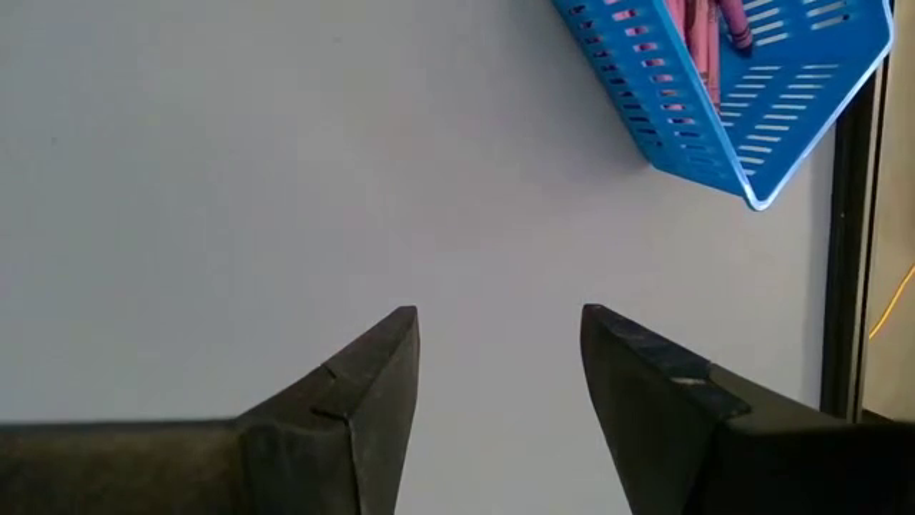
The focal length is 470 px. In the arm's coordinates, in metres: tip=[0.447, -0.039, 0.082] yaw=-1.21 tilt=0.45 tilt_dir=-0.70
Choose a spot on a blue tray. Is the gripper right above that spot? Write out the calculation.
Blue tray: at (672, 116)
Spot straight below the gripper: (401, 273)
Gap right in the picture ≈ 0.103 m
Gap up in the picture ≈ 0.064 m
Picture right, in the arm's axes = (cos(yaw), sin(yaw)) = (cos(-1.21), sin(-1.21)) = (0.353, -0.936)
Picture up, in the arm's axes = (-sin(yaw), cos(yaw)) = (0.936, 0.353)
Move = gap right × picture right + gap up × picture up = 0.103 × (0.353, -0.936) + 0.064 × (0.936, 0.353) = (0.096, -0.074) m
Goal = tip + move = (0.447, -0.039) + (0.096, -0.074) = (0.543, -0.113) m
Length of the move = √(0.096² + (-0.074)²) = 0.121 m
Lined up (within 0.02 m)? 0.121 ≥ 0.02, so no
